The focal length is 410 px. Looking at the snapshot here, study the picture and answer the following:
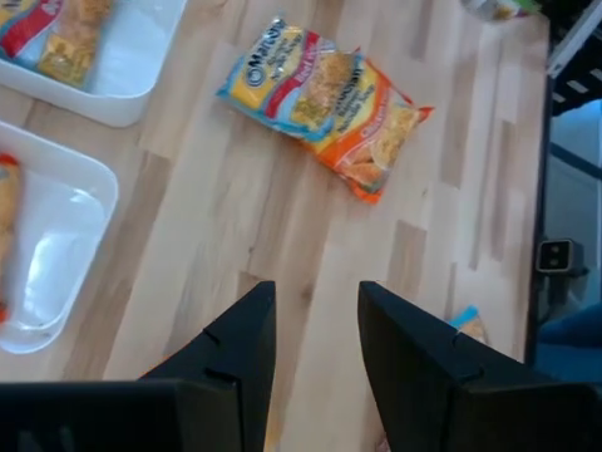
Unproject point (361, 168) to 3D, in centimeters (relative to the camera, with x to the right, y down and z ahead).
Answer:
(6.7, -6.4, 46.1)

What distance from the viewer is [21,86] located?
0.325 metres

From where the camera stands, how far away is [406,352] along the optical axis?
7.5 centimetres

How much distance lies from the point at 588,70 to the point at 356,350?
30.83 inches

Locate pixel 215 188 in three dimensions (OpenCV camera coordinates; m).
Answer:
(-0.087, -0.037, 0.404)

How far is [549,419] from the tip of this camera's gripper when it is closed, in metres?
0.071

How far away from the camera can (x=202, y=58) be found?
424mm

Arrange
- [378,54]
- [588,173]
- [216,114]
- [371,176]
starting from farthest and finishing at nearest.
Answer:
[588,173] → [378,54] → [371,176] → [216,114]

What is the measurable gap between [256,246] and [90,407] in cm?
38.0

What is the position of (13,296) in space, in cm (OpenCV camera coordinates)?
(-23.1, 5.7, 31.1)

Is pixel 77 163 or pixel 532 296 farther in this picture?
pixel 532 296

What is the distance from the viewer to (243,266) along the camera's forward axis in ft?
1.323

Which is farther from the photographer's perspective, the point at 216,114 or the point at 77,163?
the point at 216,114

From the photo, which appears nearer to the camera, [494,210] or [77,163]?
[77,163]

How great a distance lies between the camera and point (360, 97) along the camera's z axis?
1.502 ft

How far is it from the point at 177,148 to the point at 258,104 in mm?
93

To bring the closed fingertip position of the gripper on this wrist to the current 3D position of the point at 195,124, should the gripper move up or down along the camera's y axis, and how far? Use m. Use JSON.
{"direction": "up", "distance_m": 0.122}

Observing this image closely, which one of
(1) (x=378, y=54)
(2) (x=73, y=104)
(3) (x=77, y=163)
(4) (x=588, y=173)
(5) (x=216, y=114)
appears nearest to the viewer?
(3) (x=77, y=163)

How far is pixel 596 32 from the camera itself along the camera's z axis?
0.768 meters

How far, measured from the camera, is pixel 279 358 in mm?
402

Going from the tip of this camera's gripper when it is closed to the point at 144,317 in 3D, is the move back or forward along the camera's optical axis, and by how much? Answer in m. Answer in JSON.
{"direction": "forward", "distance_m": 0.245}

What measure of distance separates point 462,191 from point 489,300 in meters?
0.147

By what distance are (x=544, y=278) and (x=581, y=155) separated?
1.786m

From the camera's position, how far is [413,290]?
48.9 centimetres

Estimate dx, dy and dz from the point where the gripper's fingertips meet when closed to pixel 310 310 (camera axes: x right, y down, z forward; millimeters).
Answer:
(5, 69, 317)

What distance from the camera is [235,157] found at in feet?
1.377

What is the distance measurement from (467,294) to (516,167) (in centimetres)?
21.6
